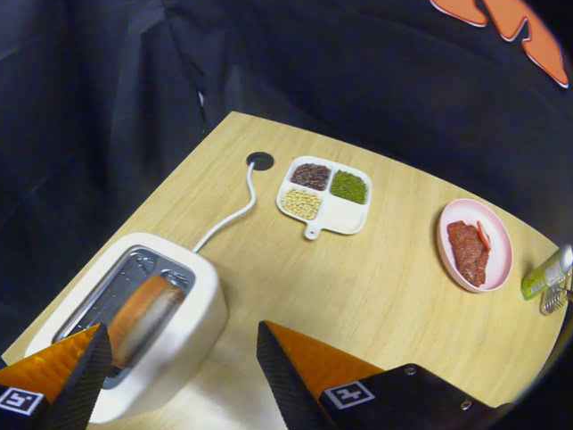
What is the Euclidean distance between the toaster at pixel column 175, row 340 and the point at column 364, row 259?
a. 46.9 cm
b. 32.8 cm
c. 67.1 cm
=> b. 32.8 cm
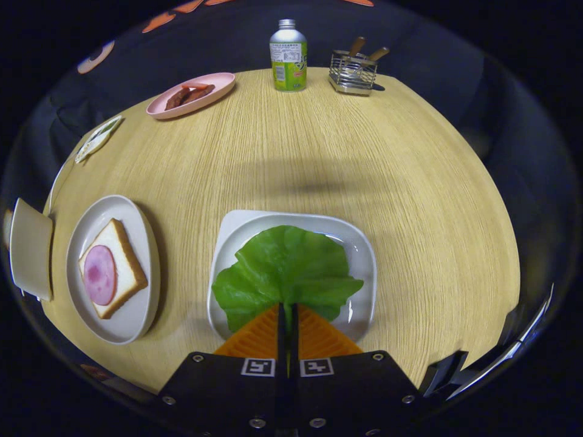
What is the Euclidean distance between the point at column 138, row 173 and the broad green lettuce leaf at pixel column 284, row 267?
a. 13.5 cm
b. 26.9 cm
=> b. 26.9 cm
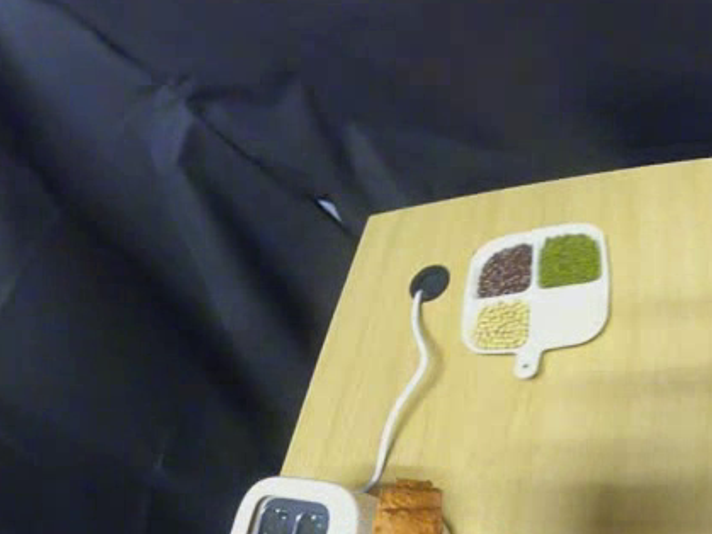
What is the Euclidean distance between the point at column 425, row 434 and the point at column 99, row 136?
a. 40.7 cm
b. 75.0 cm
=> b. 75.0 cm
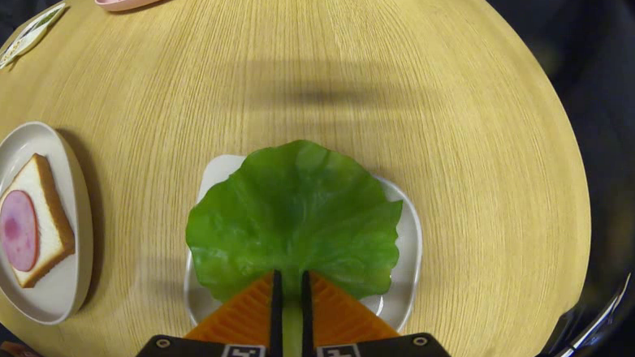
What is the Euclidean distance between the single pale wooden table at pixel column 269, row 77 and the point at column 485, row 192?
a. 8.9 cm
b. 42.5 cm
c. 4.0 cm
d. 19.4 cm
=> d. 19.4 cm
